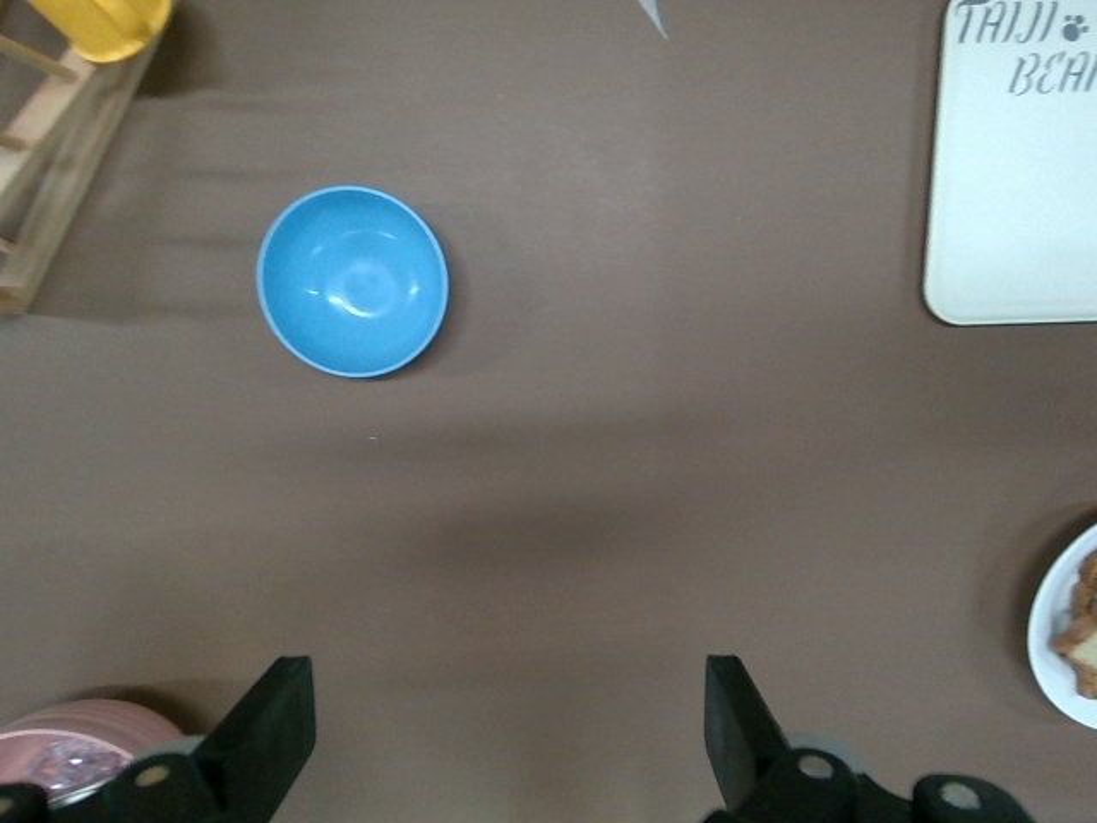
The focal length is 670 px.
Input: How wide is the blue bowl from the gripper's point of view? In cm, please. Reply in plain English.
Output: To fit around the blue bowl, the fingers should spread 13.8 centimeters.
